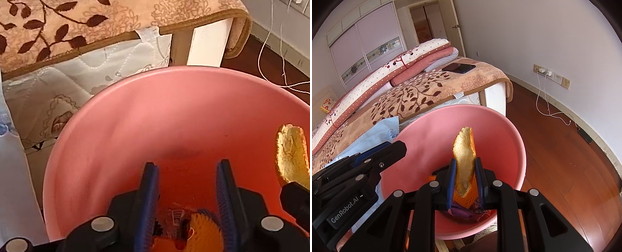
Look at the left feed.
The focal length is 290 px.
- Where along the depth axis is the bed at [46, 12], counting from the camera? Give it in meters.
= 0.330
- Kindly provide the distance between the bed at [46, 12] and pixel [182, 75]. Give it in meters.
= 0.210
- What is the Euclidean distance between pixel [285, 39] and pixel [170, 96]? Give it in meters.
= 1.150
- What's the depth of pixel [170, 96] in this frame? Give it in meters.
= 0.257
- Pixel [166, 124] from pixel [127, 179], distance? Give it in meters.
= 0.073
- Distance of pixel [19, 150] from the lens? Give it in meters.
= 0.230
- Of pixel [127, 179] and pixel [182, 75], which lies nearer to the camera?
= pixel [182, 75]
